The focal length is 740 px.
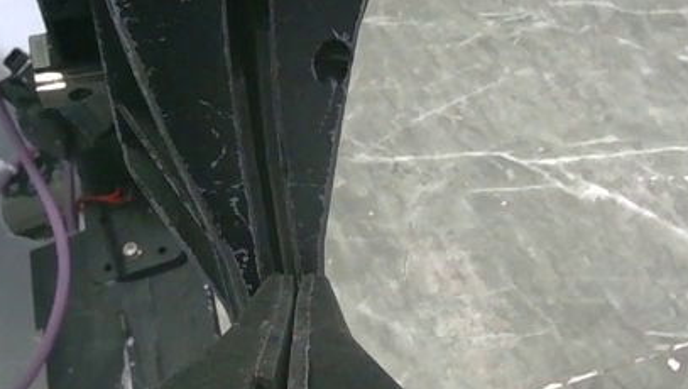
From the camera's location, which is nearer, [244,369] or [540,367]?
[244,369]

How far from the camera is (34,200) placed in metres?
0.549

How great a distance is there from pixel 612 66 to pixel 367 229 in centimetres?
21.7

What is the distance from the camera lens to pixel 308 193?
0.146 m

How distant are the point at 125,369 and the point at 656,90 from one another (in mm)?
411

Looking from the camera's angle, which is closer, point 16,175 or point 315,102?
point 315,102

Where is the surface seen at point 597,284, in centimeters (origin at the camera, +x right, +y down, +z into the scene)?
(15.6, 5.6, 45.8)

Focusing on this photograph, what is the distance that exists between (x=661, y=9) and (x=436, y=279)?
0.908 feet

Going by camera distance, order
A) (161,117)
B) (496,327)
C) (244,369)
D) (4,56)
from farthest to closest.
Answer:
(496,327)
(4,56)
(161,117)
(244,369)

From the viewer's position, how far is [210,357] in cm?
9.7

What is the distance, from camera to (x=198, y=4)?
0.400ft

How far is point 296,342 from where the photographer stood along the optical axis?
0.104 meters

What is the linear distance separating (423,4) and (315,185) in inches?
19.03

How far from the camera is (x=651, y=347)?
434mm

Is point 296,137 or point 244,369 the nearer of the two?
point 244,369

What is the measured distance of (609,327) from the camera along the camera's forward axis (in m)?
0.444

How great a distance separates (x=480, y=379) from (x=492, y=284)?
2.43 inches

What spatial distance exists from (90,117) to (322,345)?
39.2cm

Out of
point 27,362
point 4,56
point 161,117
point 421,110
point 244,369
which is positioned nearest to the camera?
point 244,369

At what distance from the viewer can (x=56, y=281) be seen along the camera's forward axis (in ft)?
1.531

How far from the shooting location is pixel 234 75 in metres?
0.134

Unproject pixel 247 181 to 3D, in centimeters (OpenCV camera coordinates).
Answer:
(-1.9, -0.2, 14.1)

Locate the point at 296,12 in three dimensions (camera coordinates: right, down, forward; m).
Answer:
(-0.009, -0.032, 0.129)
